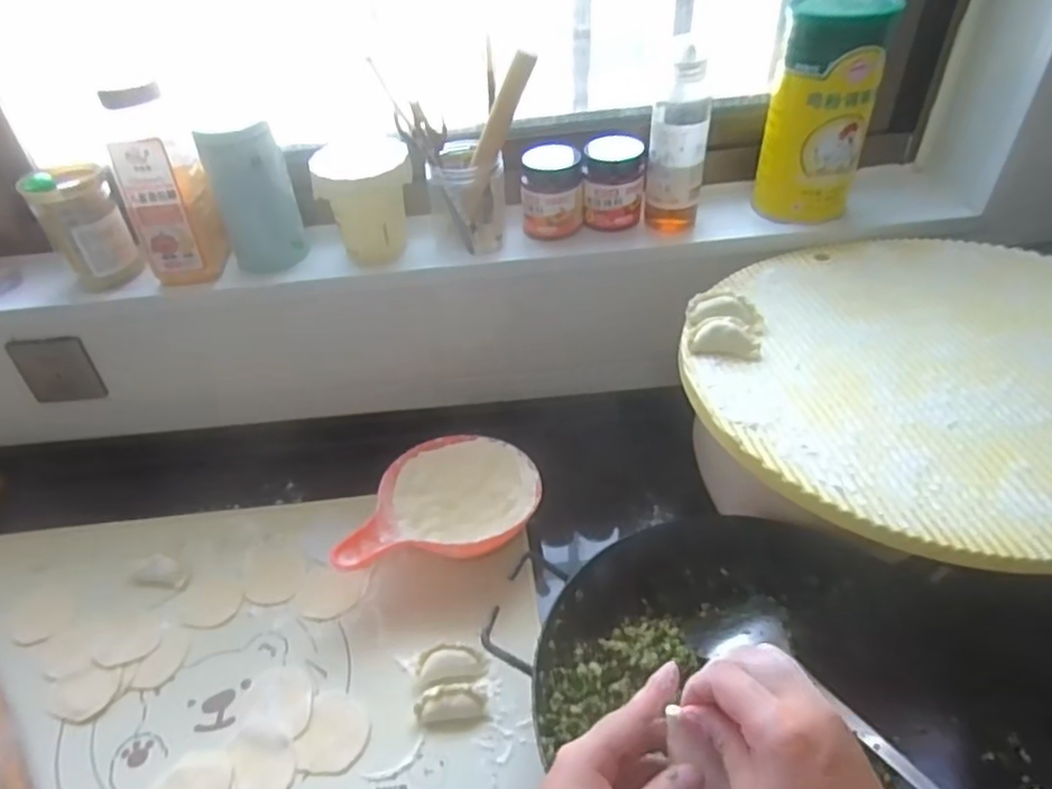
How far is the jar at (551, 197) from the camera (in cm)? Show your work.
Edge pixels: (551, 142), (552, 240)
True size ≈ 11.1 cm
Apparent size = √((552 - 551)² + (240 - 142)²) = 98 px
Focal length ≈ 670 px
Depth = focal length × true size / apparent size = 670 × 11.1 / 98 = 75.9 cm
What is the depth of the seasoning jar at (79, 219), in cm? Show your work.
Edge pixels: (52, 167), (125, 283)
True size ≈ 15.7 cm
Apparent size = √((125 - 52)² + (283 - 167)²) = 137 px
Depth = focal length × true size / apparent size = 670 × 15.7 / 137 = 76.8 cm
